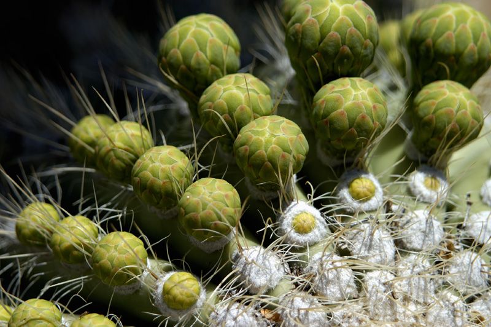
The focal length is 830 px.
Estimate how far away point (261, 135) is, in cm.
17.7
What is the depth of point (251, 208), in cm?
19.5
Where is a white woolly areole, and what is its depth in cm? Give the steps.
Pixel: (369, 243)
Edge pixels: (344, 235), (394, 252)
Span in the image = √((394 − 344)² + (252 − 235)²) = 53 px
Actual span ≈ 1.2 cm
Distance = focal length × actual span / span in the image = 830 × 1.2 / 53 = 18.8 cm
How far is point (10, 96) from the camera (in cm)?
24.3
